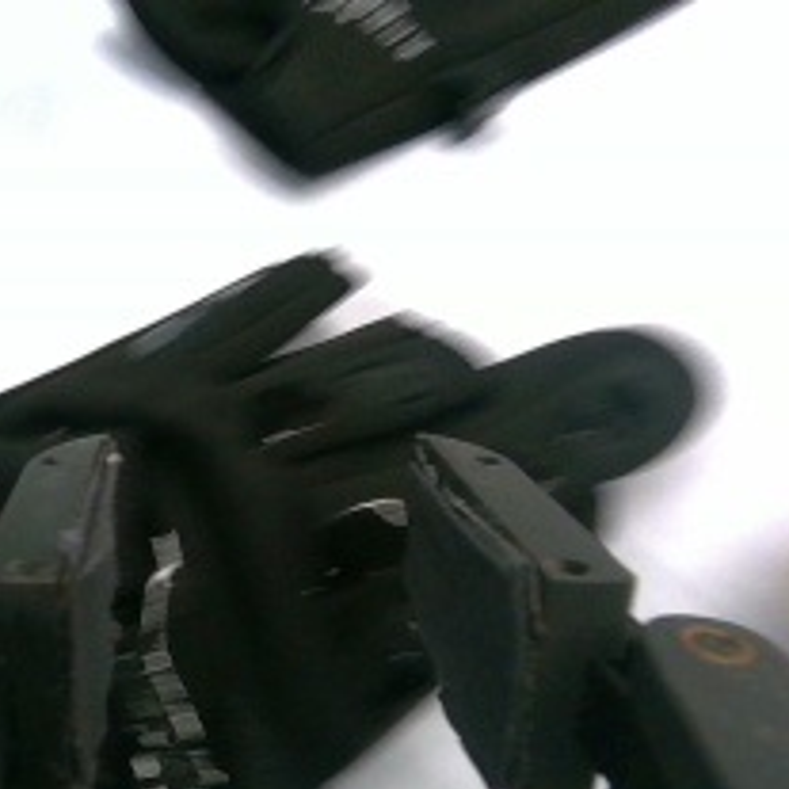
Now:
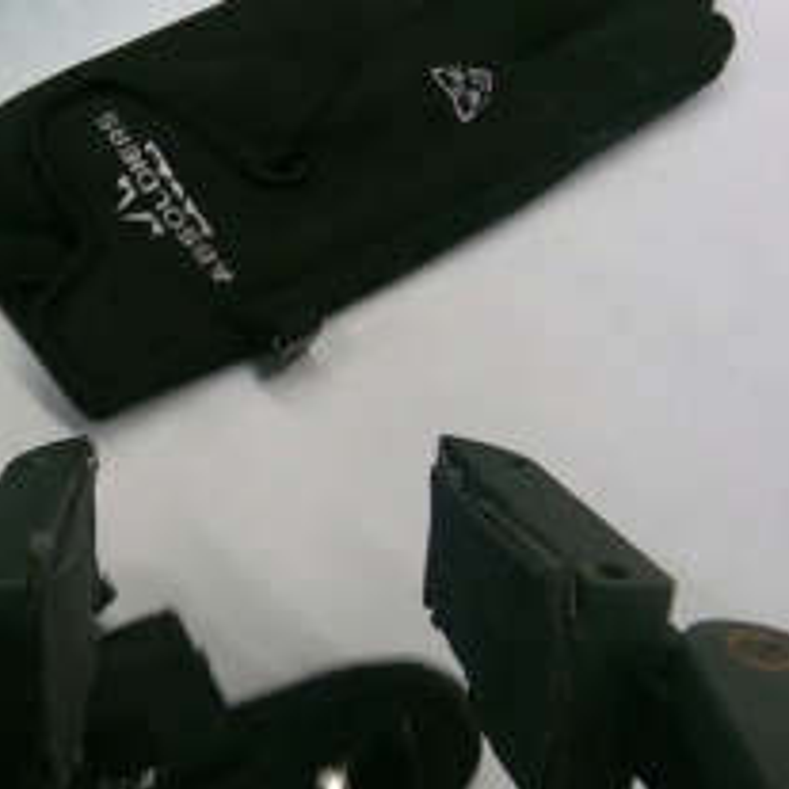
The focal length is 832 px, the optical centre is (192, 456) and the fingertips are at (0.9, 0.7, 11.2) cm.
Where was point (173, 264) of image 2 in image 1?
[359, 47]
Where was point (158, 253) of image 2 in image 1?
[347, 36]
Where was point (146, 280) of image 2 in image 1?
[341, 57]
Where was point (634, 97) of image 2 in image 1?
out of view
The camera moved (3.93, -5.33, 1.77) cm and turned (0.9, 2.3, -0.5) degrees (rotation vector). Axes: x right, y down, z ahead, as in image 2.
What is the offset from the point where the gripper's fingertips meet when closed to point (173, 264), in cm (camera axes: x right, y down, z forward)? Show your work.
In image 1: (359, 47)
Lens distortion: small
Corrected for the turn = (359, 47) rotated by (-0.9, -2.3, 0.5) degrees = (327, 67)
Parallax in y = 67 - 264 = -197 px
Pixels from centre = 67 - 456 = -389 px
Depth = (focal length * move down - pixels from centre * move ahead) / parallax = (832 * (-5.33) - (-389) * 1.77) / (-197) = (-4434.56 - (-688.53)) / (-197) = -3746.03 / (-197) = 19.0 cm
Right of the camera = (x - centre x) * depth / focal length = (173 - 192) * 19.0 / 832 = -0.4 cm
Down from the camera = (y - centre y) * depth / focal length = (264 - 456) * 19.0 / 832 = -4.4 cm
From the fingertips = (right, down, depth) - fingertips = (-0.4, -4.4, 19.0) - (0.9, 0.7, 11.2) = (-1.3, -5.1, 7.8) cm
Between the fingers? no
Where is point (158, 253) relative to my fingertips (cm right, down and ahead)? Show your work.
In image 1: (347, 36)
Lens distortion: small
Corrected for the turn = (347, 36) rotated by (-0.9, -2.3, 0.5) degrees = (315, 56)
Parallax in y = 56 - 253 = -197 px
Pixels from centre = 56 - 456 = -400 px
Depth = (focal length * move down - pixels from centre * move ahead) / parallax = (832 * (-5.33) - (-400) * 1.77) / (-197) = (-4434.56 - (-708)) / (-197) = -3726.56 / (-197) = 18.9 cm
Right of the camera = (x - centre x) * depth / focal length = (158 - 192) * 18.9 / 832 = -0.8 cm
Down from the camera = (y - centre y) * depth / focal length = (253 - 456) * 18.9 / 832 = -4.6 cm
From the fingertips = (right, down, depth) - fingertips = (-0.8, -4.6, 18.9) - (0.9, 0.7, 11.2) = (-1.7, -5.3, 7.7) cm
Between the fingers? no
